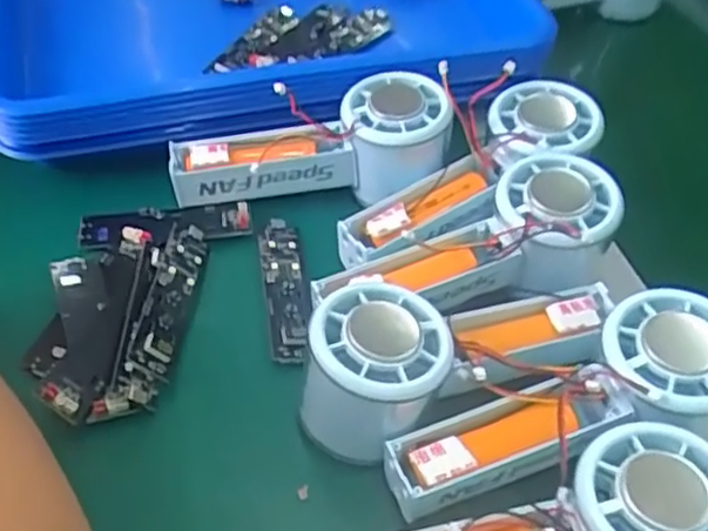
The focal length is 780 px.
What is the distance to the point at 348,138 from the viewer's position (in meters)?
0.41

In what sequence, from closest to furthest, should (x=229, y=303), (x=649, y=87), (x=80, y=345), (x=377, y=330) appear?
(x=377, y=330)
(x=80, y=345)
(x=229, y=303)
(x=649, y=87)

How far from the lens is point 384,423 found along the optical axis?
0.31 meters

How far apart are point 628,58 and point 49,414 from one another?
1.753 ft

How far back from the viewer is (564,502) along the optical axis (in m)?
0.29

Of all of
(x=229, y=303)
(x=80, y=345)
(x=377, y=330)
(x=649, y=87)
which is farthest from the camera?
(x=649, y=87)

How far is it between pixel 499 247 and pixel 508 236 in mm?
15

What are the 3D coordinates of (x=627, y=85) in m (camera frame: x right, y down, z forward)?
(0.229, -0.151, 0.667)

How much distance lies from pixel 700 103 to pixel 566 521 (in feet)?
1.63

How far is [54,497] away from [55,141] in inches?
7.80

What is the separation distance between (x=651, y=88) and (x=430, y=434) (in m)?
0.47

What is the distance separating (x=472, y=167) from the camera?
417mm

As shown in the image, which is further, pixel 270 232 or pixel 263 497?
pixel 270 232

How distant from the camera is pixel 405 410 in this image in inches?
12.32

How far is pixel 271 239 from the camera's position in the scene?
0.41 meters

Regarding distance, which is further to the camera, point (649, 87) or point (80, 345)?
point (649, 87)

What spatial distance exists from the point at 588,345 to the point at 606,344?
2.5 centimetres

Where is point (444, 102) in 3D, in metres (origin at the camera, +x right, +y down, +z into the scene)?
(0.047, -0.084, 0.407)

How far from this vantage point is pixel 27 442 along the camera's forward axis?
11.11 inches

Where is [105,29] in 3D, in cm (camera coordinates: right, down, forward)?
(-20.0, -19.0, 62.1)

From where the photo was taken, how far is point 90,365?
34.1 cm

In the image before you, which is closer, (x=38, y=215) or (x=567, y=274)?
(x=567, y=274)

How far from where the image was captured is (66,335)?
35.6 centimetres
